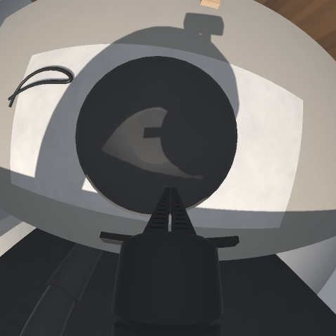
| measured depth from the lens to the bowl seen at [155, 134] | 19.2 centimetres |
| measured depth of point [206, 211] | 21.5 centimetres |
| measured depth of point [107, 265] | 51.4 centimetres |
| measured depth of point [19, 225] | 79.0 centimetres |
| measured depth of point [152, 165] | 19.7 centimetres |
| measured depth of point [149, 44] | 17.5 centimetres |
